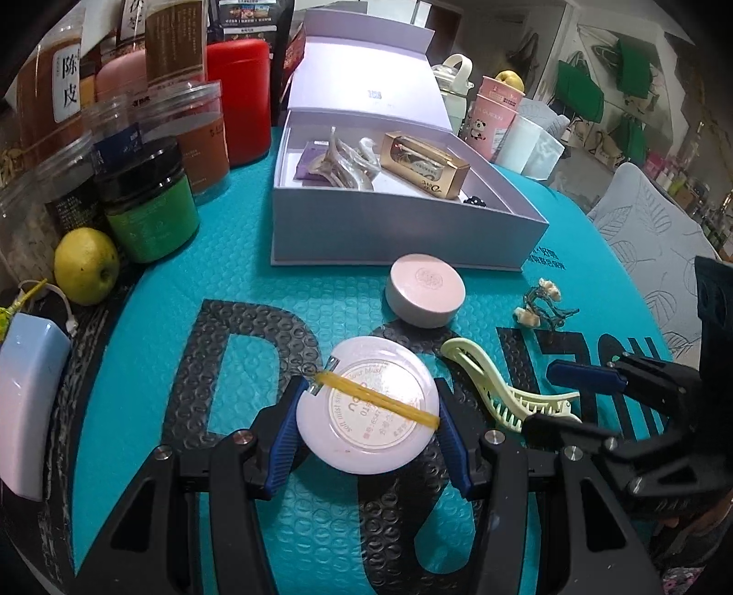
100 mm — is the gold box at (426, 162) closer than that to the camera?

No.

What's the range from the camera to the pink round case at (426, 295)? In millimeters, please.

About 163 mm.

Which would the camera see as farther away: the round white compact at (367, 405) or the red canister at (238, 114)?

The red canister.

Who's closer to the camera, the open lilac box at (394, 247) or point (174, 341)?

Point (174, 341).

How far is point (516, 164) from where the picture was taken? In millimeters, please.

About 442 mm.

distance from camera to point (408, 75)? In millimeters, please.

About 321 mm.

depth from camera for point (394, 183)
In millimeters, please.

About 288 mm.

